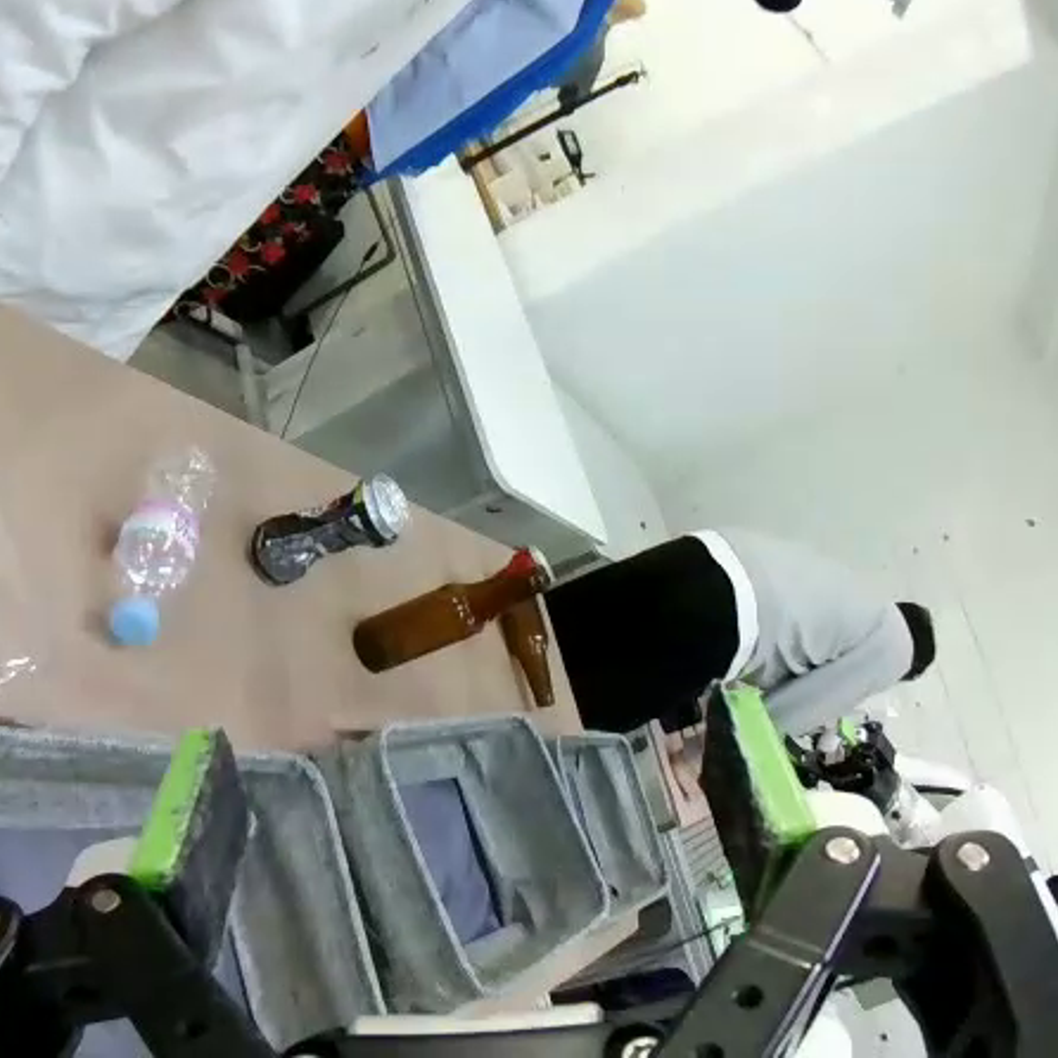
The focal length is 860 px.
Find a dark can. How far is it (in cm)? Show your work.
Pixel: (366, 518)
Edges: (252, 563), (403, 501)
Size in pixels = √((403 - 252)² + (563 - 501)²) = 163 px
Physical size ≈ 13.7 cm
Distance from the camera = focal length · physical size / size in pixels = 860 · 13.7 / 163 = 72.3 cm
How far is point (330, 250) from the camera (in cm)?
258.2
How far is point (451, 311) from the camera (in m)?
1.579
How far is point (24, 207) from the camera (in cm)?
62.3
